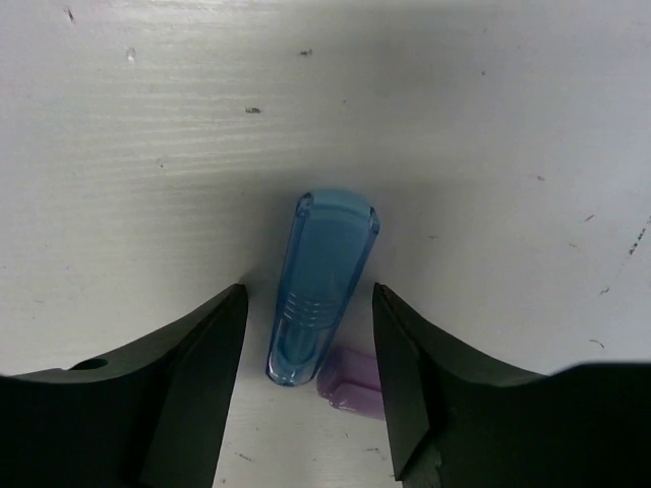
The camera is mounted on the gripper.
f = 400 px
How far does the spot at pixel <323, 114> sit from the spot at pixel <108, 159>? (Unit: metres) It's about 0.068 m.
How much distance separates the camera from the spot at pixel <310, 296>? (Unit: metres) It's roughly 0.136 m from the lens.
How far into the scene is the spot at pixel <323, 114>, counting from the camera? (Unit: metres) Somewhere near 0.118 m.
Depth estimate for the spot at pixel <108, 159>, please. (Unit: metres) About 0.122 m from the camera.
How much distance separates the camera from the spot at pixel <97, 157>? (Unit: metres) About 0.122 m from the camera.
Checking: how far is the spot at pixel <617, 82> from my camera right now? (Unit: metres) 0.117 m.
What is the distance between the camera and the spot at pixel <233, 143>? (Unit: metres) Depth: 0.122 m.
What's the depth to the spot at pixel <461, 201>? (Unit: metres) It's roughly 0.135 m from the lens.
